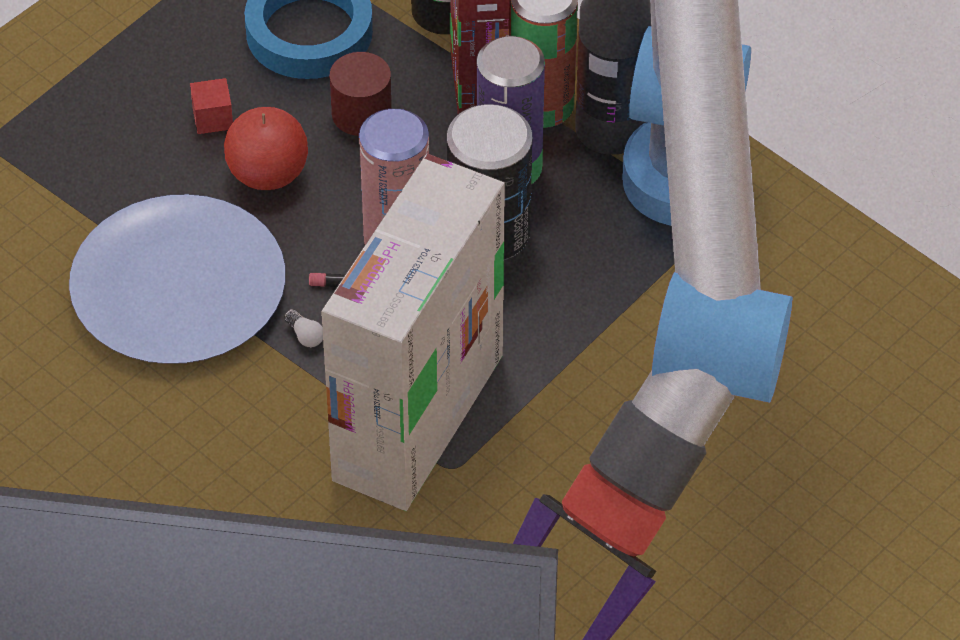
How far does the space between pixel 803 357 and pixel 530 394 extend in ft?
0.708

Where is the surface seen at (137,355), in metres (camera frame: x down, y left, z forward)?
(0.027, 0.264, 2.476)

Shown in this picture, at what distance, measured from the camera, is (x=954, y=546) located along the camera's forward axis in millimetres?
2388

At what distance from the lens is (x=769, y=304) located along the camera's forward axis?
7.051ft

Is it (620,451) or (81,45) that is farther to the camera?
(81,45)

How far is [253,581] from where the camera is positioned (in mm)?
1872

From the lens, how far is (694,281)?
2.158 meters

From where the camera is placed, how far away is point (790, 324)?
251.6cm

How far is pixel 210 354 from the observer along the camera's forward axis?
2.477 meters

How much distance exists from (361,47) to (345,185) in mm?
142

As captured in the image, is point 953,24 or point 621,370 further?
point 953,24

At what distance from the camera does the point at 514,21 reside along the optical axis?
255.6 cm

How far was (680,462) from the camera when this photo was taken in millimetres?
2162

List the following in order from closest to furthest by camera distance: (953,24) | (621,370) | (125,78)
1. (621,370)
2. (125,78)
3. (953,24)

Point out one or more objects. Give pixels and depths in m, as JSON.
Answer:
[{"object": "can", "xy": [555, 47], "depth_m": 2.560}]

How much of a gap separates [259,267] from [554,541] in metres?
0.341

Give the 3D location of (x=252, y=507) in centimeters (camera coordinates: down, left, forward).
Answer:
(14.1, 17.1, 240.9)

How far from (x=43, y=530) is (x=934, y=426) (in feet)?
2.779
